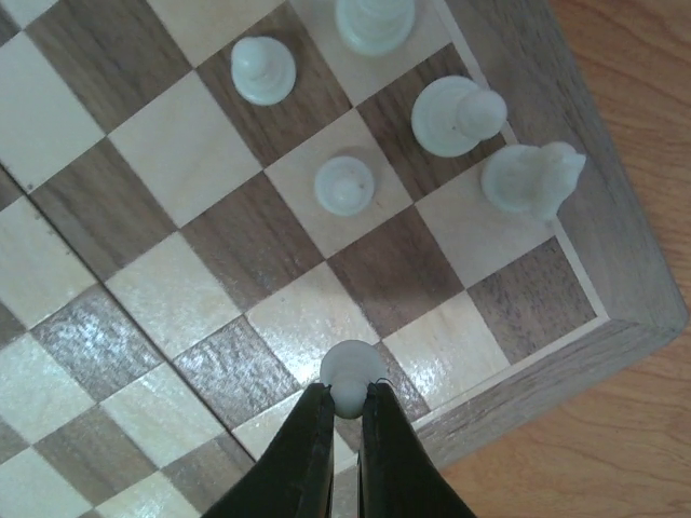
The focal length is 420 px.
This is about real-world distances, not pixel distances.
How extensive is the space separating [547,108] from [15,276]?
0.16m

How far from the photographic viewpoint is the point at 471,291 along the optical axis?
12.7 cm

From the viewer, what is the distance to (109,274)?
0.12 meters

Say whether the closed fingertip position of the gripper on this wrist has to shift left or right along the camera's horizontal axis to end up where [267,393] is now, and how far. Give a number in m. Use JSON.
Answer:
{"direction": "left", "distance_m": 0.026}

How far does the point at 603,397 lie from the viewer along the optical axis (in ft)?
0.55

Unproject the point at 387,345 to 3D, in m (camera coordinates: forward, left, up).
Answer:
(0.131, -0.013, -0.027)

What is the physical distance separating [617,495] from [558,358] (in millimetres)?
98

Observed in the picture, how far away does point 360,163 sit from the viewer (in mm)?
112

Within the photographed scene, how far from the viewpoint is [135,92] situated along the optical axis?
0.360 feet

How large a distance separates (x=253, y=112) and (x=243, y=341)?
0.219 ft

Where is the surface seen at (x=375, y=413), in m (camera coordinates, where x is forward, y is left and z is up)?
(0.075, -0.005, -0.027)

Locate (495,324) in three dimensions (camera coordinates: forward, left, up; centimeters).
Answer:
(13.0, -4.6, -2.0)

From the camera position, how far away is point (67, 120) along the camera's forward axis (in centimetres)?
11.1

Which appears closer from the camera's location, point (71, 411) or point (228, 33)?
point (228, 33)

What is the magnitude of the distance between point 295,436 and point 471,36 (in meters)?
0.10

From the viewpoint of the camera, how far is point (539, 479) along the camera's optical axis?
17.7 centimetres

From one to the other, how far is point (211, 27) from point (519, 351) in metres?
0.13

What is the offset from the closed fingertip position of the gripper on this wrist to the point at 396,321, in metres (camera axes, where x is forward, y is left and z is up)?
(0.033, -0.014, 0.015)

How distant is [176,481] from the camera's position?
143 mm

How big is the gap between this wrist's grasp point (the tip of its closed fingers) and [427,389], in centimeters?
4.8

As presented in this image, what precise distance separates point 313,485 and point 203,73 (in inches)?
3.91

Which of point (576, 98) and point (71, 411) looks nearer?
point (576, 98)

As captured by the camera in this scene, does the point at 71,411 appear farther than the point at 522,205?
Yes

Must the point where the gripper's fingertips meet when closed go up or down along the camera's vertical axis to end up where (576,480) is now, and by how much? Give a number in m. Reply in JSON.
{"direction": "down", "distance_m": 0.061}

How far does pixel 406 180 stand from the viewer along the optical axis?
4.63 inches
